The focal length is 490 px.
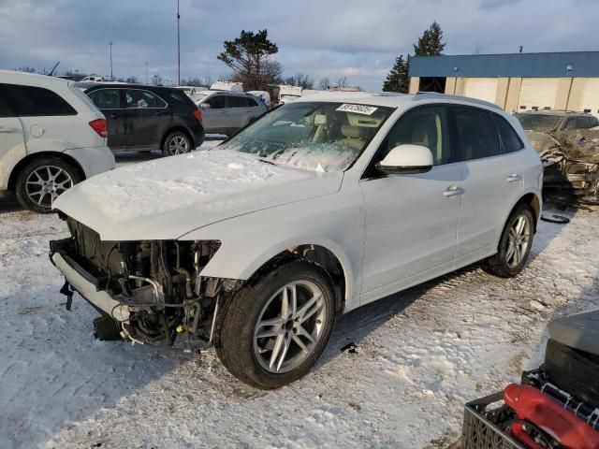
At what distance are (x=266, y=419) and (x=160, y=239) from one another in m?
1.16

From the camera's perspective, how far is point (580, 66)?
32.0m

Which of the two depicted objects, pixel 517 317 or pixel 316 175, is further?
pixel 517 317

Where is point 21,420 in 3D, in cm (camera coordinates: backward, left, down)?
(-261, 148, 104)

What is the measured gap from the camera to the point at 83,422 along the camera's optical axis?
104 inches

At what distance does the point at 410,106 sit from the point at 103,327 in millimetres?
2640

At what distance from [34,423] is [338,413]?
1.64m

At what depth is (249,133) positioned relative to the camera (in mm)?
4293

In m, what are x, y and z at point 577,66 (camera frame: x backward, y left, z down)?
(-32.16, -18.26, -10.34)

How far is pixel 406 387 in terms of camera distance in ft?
10.1

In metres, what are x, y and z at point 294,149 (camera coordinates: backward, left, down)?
(-3.64, 0.04, -0.56)

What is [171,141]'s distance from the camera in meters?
10.7

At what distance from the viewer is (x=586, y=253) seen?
5996 mm

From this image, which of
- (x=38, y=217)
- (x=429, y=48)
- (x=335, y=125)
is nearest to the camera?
(x=335, y=125)

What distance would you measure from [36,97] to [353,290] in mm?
5153

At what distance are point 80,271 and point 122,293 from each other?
51cm

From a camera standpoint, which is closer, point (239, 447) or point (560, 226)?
point (239, 447)

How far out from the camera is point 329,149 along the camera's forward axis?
11.5 ft

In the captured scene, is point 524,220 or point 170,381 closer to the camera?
point 170,381

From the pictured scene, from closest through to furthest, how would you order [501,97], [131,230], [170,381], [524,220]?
1. [131,230]
2. [170,381]
3. [524,220]
4. [501,97]

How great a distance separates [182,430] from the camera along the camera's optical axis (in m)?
2.62

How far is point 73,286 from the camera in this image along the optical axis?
3.07 m

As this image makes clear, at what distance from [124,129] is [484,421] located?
9.53 m
